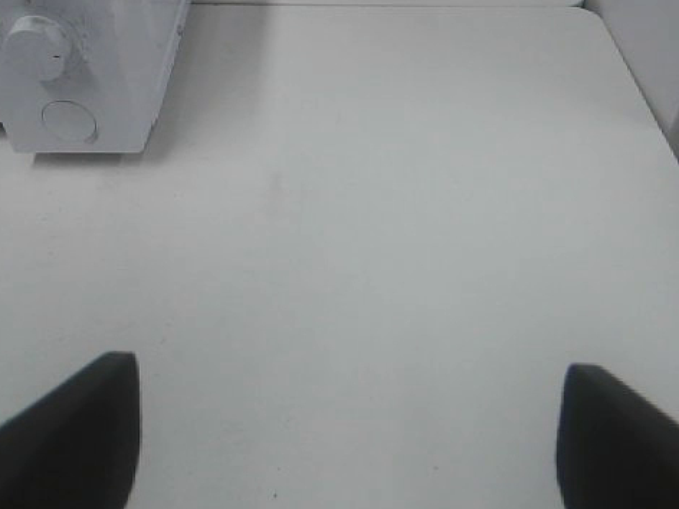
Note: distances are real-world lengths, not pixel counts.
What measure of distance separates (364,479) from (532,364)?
0.398 ft

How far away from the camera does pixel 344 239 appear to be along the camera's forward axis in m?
0.485

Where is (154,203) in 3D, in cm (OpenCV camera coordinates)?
(-12.9, -3.6, 50.6)

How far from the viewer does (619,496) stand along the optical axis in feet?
0.351

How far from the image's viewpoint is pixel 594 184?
1.715 ft

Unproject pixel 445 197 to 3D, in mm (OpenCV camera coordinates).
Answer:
(76, -41, 512)

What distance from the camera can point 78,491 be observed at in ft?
0.293

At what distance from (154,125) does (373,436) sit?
30.4cm

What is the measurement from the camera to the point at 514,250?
48.0 centimetres

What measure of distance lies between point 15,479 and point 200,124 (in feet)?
1.626

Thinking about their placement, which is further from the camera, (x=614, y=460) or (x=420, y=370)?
(x=420, y=370)

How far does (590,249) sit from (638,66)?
220mm

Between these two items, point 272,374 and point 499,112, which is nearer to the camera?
point 272,374

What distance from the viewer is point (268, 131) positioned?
0.557 meters

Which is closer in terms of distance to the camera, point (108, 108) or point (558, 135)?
point (108, 108)

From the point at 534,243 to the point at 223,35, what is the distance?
0.341 metres

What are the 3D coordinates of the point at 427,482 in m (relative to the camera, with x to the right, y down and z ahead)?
(0.046, 0.117, 0.377)

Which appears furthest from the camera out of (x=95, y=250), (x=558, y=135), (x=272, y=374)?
(x=558, y=135)

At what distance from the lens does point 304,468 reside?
0.382m

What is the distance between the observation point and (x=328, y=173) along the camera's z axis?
527mm

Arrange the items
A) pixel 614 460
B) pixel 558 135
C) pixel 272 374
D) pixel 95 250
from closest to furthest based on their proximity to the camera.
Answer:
pixel 614 460, pixel 272 374, pixel 95 250, pixel 558 135

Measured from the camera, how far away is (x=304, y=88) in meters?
0.592

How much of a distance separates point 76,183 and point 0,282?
9.3 cm
